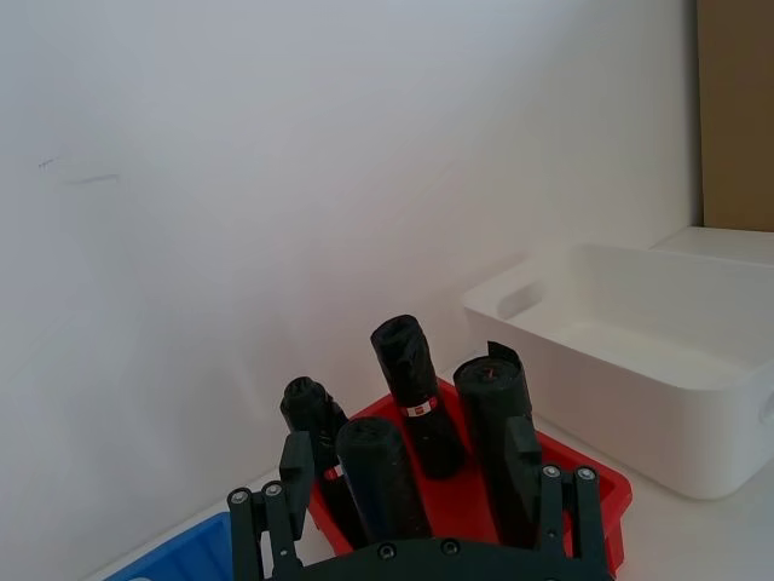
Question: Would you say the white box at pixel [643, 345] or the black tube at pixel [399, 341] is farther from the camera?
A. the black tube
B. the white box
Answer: B

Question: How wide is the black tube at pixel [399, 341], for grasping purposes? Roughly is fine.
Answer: 0.04m

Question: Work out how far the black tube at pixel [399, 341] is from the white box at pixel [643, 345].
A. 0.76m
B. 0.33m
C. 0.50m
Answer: B

